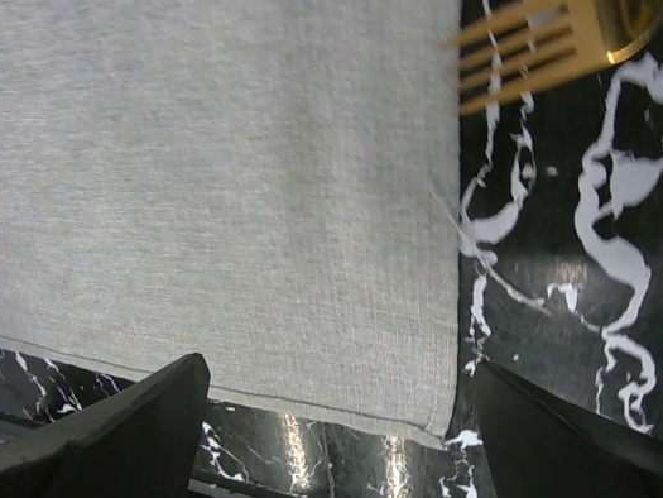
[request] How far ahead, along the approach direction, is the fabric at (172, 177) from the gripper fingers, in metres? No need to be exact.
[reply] 0.11 metres forward.
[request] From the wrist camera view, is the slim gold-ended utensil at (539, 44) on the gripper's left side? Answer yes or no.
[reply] no
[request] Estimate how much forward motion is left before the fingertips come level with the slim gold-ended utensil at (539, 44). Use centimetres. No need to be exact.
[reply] 7 centimetres more.
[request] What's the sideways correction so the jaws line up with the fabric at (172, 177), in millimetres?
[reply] Probably 73 millimetres to the left.
